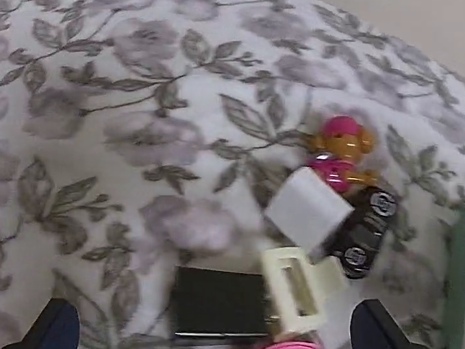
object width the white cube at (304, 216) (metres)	0.04
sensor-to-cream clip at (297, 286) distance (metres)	0.23
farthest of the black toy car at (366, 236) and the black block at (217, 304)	black toy car
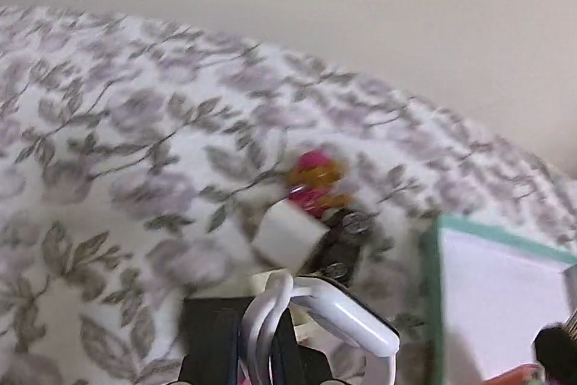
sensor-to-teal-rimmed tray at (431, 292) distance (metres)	0.28
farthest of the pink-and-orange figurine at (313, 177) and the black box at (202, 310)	pink-and-orange figurine
